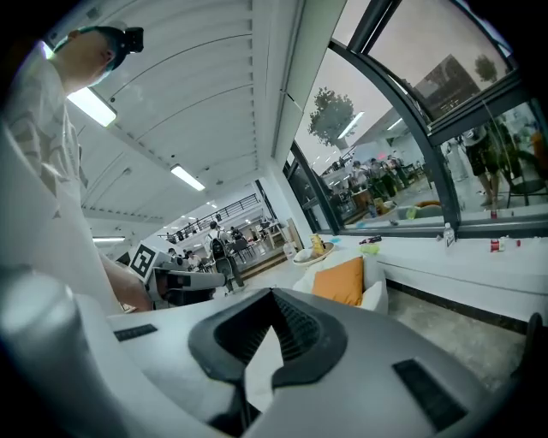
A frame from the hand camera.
Question: How far back from the lens is the seat at (372, 295), in centimeters?
Answer: approximately 61 centimeters

Question: What's the distance to the pillow at (341, 281) from the camera position, in centimeters?
Answer: approximately 85 centimeters

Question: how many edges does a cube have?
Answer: a cube has twelve edges.

Question: farther from camera: the point at (273, 232) than the point at (311, 227)?
Answer: yes

Question: The point at (217, 179): less than 200 centimeters from camera?
Answer: no

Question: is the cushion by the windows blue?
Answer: no, it's orange

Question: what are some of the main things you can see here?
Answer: a gripper, people, windows, ceiling lights, a cushion and a sofa

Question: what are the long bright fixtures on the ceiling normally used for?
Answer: they're used to light up the room.

